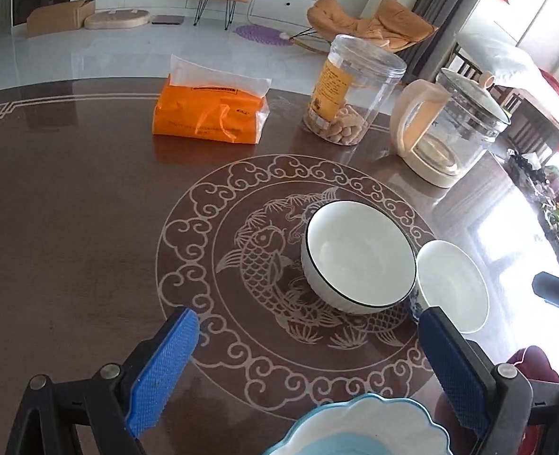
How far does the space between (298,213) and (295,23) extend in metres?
2.578

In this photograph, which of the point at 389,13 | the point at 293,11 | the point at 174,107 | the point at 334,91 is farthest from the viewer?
the point at 293,11

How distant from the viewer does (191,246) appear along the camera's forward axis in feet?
0.906

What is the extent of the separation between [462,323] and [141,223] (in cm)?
35.6

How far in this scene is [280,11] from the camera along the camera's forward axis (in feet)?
6.728

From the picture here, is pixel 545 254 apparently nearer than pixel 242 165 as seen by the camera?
No

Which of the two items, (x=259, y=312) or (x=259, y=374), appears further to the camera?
(x=259, y=312)

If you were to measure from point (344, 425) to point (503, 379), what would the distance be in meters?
0.184

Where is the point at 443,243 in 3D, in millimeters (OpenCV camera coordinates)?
(185, 19, 295)

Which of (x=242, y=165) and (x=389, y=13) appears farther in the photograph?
(x=389, y=13)

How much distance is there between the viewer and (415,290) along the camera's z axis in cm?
25.5

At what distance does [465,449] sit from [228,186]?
16.29 inches

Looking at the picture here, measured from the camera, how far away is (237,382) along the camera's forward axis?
214 mm

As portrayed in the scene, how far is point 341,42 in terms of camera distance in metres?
0.339

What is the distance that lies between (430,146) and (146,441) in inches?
21.21

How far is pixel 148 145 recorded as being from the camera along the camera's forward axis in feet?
1.105

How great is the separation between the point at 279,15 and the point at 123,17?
1.349 metres

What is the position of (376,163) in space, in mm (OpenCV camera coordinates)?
(155, -103, 443)

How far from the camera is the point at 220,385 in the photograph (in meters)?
0.209

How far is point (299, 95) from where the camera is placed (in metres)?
0.507

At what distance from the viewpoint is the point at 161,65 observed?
1447 mm

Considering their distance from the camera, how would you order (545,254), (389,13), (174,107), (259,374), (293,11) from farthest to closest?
(293,11) > (389,13) > (545,254) > (174,107) > (259,374)

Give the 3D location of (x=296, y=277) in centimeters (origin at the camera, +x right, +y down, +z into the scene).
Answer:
(1.7, 5.0, 28.7)
